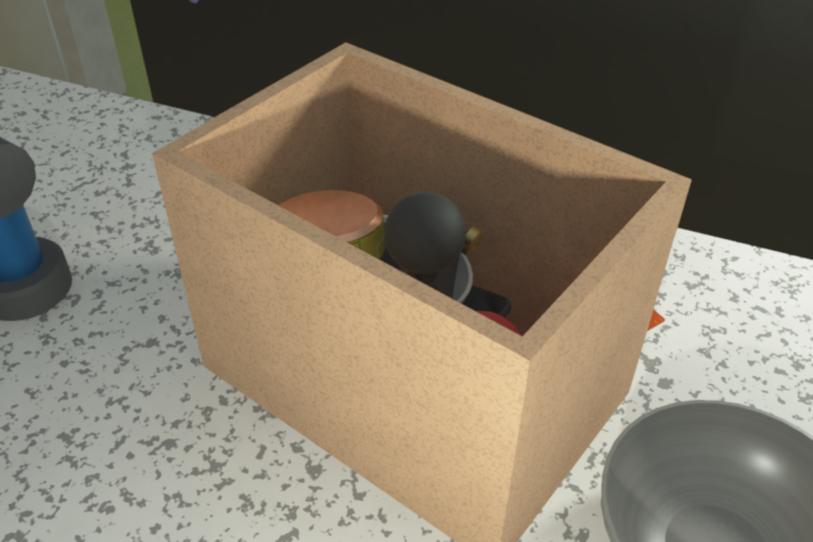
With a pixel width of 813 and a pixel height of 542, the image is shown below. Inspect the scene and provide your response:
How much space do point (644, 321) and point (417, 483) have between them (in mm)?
206

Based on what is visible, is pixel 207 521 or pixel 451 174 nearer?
pixel 207 521

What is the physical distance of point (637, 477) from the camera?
2.021ft

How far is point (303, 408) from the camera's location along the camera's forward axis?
2.099 ft

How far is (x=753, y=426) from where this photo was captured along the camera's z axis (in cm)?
62.0

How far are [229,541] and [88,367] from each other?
217mm

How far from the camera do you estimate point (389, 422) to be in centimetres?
56.6

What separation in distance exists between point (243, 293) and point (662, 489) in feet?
1.114

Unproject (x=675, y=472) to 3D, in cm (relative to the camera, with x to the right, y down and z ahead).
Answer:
(20.1, 15.1, 62.9)

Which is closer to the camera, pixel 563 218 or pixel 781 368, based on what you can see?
pixel 563 218

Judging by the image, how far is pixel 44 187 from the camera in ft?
2.962

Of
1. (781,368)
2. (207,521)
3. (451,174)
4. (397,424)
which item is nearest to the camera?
(397,424)

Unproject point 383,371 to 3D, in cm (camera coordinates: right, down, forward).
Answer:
(-1.5, 6.4, 53.5)

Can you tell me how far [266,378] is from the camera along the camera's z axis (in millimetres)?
653

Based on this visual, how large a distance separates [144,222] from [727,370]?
1.892 feet

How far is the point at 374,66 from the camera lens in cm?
66.3

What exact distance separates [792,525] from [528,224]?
28.7 centimetres

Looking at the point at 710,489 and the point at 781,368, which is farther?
the point at 781,368

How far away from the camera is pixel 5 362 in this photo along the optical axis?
0.721 m

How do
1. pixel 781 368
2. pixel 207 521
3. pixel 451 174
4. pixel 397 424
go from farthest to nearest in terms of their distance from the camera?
pixel 781 368
pixel 451 174
pixel 207 521
pixel 397 424

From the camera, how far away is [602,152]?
1.885 feet

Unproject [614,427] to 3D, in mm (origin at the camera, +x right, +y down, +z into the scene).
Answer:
(167, 125, 675)

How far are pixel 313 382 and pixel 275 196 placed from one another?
16.3 centimetres
